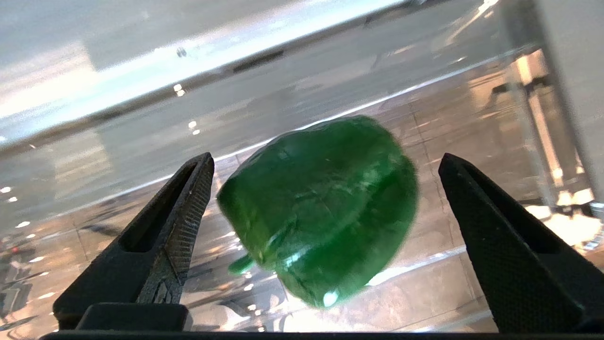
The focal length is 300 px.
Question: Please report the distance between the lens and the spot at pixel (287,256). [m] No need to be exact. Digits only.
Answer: 0.11

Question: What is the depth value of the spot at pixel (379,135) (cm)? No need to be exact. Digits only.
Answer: 12

